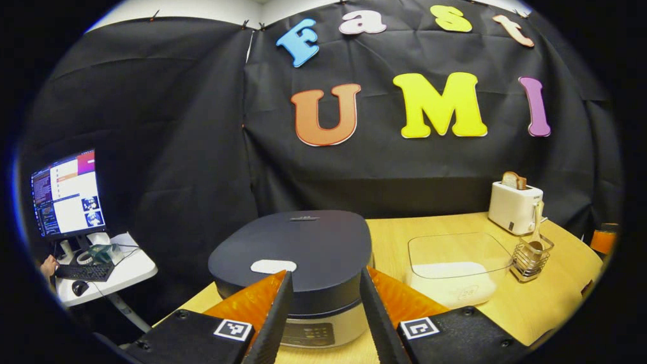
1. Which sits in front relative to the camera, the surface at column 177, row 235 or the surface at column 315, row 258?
the surface at column 315, row 258
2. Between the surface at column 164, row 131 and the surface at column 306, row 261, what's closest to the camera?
the surface at column 306, row 261
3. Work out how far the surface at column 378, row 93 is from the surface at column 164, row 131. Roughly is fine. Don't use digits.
eight hundred eighty-four millimetres
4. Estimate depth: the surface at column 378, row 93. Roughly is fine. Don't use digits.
six hundred sixty-eight millimetres
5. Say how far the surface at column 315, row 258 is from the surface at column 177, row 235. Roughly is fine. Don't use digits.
eight hundred forty-two millimetres
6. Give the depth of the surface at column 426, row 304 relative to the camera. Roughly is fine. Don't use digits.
seventy-seven millimetres
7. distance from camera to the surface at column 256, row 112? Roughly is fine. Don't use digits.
eight hundred fifty-four millimetres
